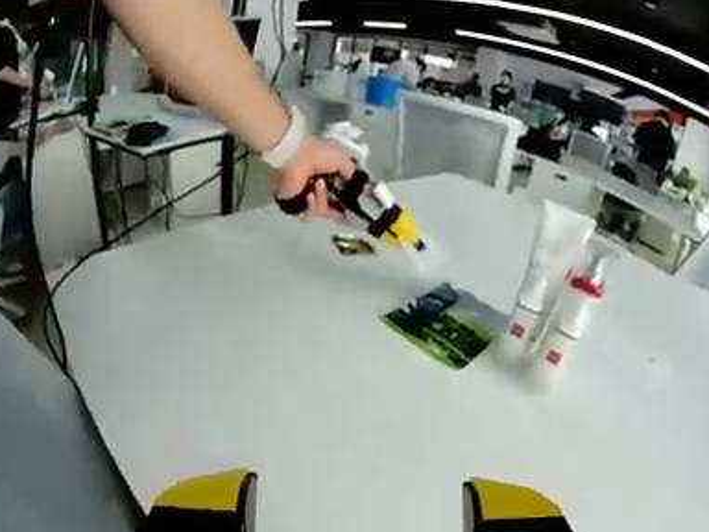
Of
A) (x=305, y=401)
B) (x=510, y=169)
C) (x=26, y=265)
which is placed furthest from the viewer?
(x=26, y=265)

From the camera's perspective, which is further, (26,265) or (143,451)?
(26,265)

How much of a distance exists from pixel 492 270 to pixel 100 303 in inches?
22.84

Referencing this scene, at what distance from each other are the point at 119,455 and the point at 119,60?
5412 mm

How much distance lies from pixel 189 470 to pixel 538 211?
3.508ft

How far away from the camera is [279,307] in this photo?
44.9 cm

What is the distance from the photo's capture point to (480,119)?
3.842 feet

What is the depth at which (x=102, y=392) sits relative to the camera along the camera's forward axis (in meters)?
0.291

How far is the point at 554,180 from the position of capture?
2.129 m

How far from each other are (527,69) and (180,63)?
6.082 meters

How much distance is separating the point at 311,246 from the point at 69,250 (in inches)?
63.66

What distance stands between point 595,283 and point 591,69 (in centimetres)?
596.8

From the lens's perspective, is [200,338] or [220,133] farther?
[220,133]

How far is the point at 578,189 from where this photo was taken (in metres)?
2.077

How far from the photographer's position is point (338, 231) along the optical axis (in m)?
0.663

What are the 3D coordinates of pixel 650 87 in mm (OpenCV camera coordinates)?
(4256, -2708, 4016)

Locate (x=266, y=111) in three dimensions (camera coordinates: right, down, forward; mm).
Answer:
(-85, -152, 356)

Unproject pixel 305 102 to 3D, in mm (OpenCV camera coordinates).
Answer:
(-472, -1614, 3591)

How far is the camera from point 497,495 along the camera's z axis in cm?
8.8

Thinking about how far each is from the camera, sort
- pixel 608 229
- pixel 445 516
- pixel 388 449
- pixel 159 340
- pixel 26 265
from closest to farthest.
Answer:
pixel 445 516
pixel 388 449
pixel 159 340
pixel 26 265
pixel 608 229

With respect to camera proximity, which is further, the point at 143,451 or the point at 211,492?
the point at 143,451

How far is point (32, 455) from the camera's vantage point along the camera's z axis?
0.202 meters

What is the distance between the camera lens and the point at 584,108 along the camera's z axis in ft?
12.957
